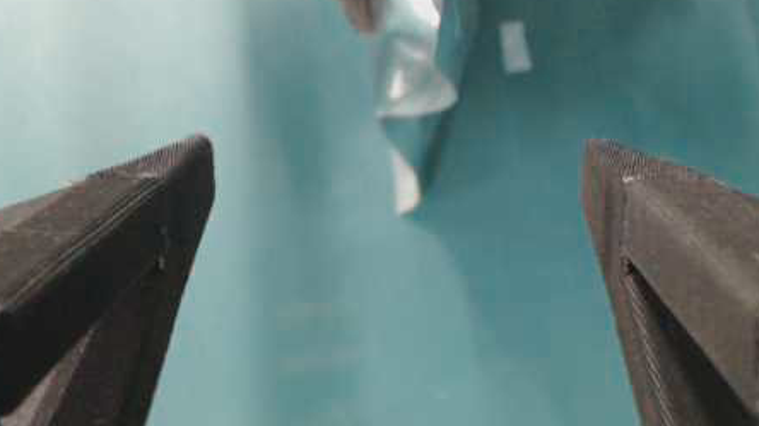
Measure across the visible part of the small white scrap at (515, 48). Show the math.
Actual size ~ 1.9 cm
Endpoints: (512, 22), (518, 73)
Apparent size = sqrt((518 - 512)**2 + (73 - 22)**2) = 51 px
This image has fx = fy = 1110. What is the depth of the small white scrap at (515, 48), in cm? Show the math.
Depth = focal length * actual size / apparent size = 1110 * 1.9 / 51 = 41.4 cm
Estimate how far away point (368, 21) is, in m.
0.341
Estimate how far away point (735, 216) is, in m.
0.113
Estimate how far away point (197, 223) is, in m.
0.150
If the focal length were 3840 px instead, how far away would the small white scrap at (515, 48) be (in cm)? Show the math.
Depth = focal length * actual size / apparent size = 3840 * 1.9 / 51 = 143.1 cm
